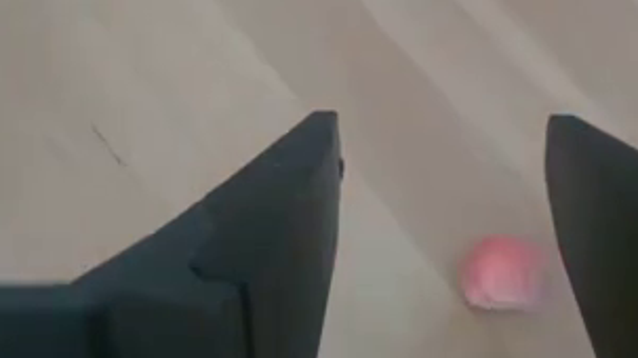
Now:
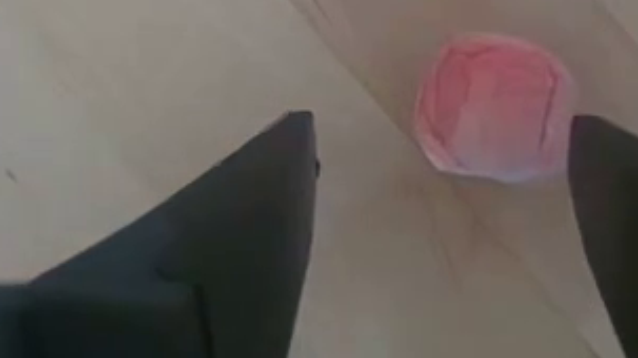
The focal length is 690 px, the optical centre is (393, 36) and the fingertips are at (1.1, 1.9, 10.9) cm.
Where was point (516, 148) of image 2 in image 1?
[516, 285]
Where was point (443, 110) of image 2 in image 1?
[477, 269]
